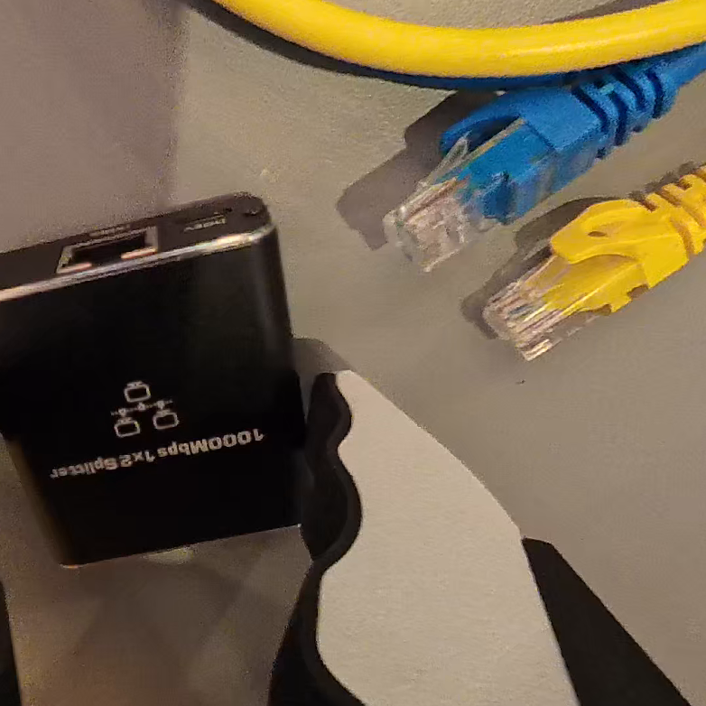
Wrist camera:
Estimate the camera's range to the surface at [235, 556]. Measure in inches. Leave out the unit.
6.5
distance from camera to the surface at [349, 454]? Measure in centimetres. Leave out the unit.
10.7
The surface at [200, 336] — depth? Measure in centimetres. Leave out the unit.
11.7
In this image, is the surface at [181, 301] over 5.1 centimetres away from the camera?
Yes
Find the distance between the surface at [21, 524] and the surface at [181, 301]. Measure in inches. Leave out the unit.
3.1
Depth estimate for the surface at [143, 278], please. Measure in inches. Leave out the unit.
4.4
